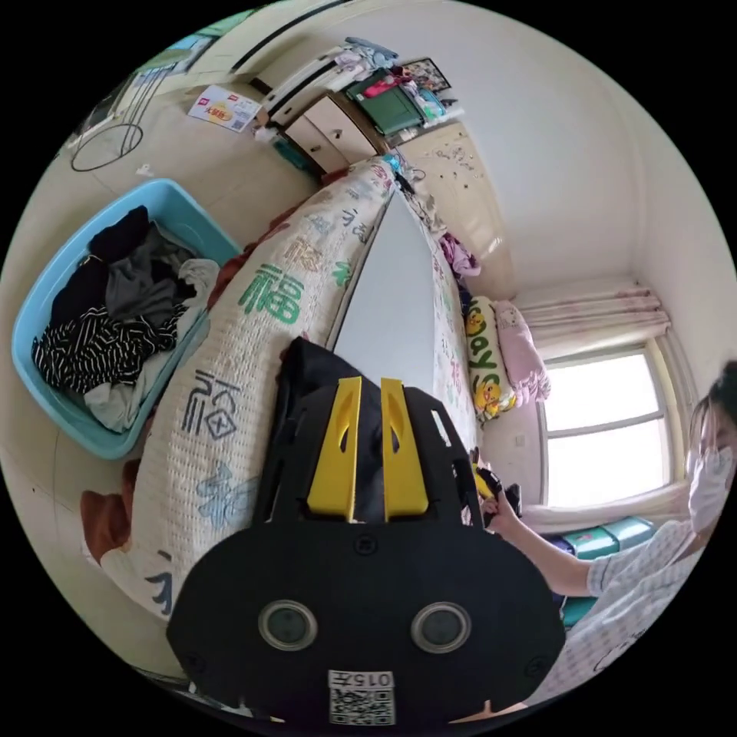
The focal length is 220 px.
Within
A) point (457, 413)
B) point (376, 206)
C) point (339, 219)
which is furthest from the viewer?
point (457, 413)

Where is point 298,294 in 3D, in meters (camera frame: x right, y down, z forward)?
(-0.126, -0.143, 0.349)

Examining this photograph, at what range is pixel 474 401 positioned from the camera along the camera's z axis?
162.8 centimetres

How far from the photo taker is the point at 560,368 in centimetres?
189.3

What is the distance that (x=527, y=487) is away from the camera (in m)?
1.471

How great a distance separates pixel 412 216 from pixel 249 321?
1.302 meters

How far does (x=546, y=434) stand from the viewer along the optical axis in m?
1.643

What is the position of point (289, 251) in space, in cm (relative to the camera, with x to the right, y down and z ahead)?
(-15.7, -24.1, 35.8)

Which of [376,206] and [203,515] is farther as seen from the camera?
[376,206]

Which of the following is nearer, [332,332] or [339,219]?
[332,332]

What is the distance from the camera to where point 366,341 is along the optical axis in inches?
18.30

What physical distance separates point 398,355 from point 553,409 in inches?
88.88

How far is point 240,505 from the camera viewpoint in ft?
0.662

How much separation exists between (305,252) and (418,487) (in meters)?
0.457

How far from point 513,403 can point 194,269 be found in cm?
209.2

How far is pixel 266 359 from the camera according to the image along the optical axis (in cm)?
28.1

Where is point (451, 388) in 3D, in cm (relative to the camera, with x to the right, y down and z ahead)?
(40.2, 5.7, 103.3)

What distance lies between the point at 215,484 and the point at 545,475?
7.514ft

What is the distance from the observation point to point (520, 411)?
1807 millimetres

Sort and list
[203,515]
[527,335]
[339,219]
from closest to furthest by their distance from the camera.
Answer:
[203,515] → [339,219] → [527,335]

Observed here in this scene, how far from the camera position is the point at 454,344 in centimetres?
127.7

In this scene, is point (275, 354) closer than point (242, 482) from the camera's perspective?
No

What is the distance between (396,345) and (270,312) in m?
0.358
